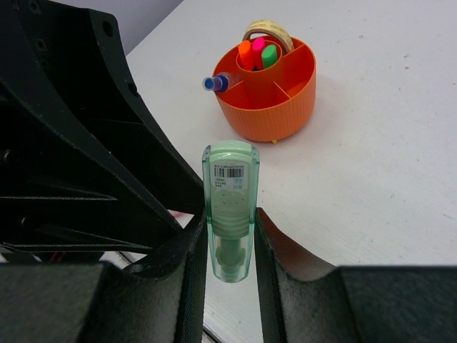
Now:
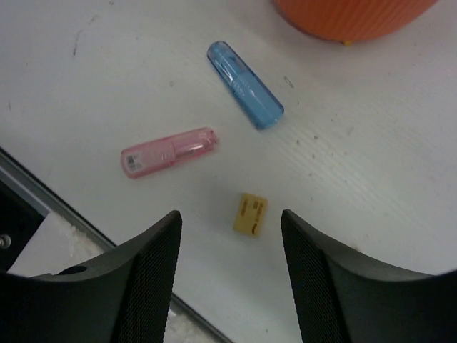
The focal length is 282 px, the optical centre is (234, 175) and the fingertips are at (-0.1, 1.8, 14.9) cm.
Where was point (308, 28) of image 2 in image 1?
[251, 138]
